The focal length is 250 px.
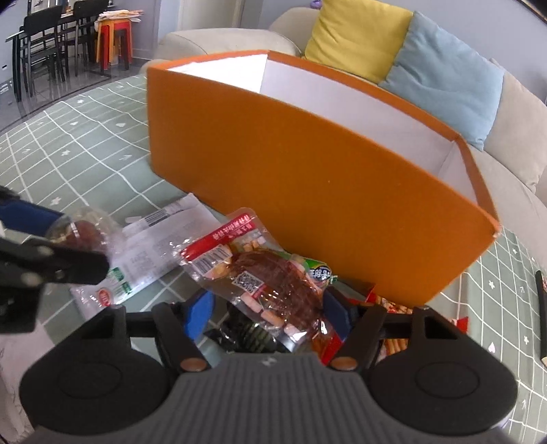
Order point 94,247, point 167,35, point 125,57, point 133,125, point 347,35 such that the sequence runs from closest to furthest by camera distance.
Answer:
point 94,247 → point 133,125 → point 167,35 → point 347,35 → point 125,57

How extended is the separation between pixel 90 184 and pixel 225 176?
159 mm

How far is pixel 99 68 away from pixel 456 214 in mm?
2799

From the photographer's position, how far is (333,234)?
177mm

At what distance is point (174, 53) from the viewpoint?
25.43 inches

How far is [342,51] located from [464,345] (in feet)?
3.554

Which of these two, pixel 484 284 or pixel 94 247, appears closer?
pixel 94 247

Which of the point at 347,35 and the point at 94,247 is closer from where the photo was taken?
the point at 94,247

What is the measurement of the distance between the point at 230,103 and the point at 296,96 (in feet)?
0.715

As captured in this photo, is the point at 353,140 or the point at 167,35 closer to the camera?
the point at 353,140

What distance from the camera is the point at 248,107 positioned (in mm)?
150

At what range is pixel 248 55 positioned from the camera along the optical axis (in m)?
0.276

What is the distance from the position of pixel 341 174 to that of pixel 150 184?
18.9 centimetres

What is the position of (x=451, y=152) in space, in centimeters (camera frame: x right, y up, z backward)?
(23.1, 10.0, -25.6)

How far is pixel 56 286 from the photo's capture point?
5.73 inches

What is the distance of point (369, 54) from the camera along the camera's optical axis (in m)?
0.769

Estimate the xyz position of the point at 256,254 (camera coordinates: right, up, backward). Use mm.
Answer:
(-8, -16, -165)

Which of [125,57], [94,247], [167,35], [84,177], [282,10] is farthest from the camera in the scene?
[125,57]

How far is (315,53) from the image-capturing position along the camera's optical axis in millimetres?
860

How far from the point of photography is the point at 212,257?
0.159 meters

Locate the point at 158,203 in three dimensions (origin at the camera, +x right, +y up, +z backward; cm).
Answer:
(-10.6, 2.6, -22.5)

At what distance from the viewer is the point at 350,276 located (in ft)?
0.636

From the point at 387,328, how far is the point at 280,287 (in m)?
0.078
